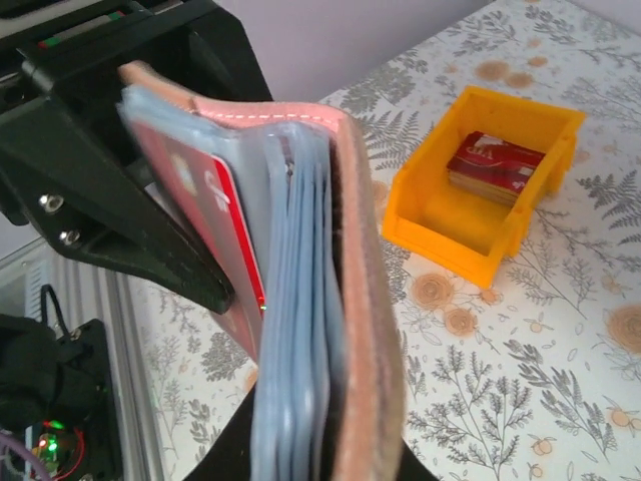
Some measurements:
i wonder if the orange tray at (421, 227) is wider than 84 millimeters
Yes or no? Yes
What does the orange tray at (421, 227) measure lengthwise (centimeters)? The true length of the orange tray at (421, 227), not its pixel size, is 18.3 centimeters.
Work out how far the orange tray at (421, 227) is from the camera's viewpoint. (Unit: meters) Along the camera's viewing axis, the orange tray at (421, 227) is 0.419 meters out.
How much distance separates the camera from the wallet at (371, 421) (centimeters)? The camera is separated from the wallet at (371, 421) by 5.7 centimeters.
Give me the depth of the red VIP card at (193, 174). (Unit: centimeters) The depth of the red VIP card at (193, 174) is 10.7 centimeters.
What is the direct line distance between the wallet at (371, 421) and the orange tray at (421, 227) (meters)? Going straight from the wallet at (371, 421) to the orange tray at (421, 227) covers 0.378 meters.
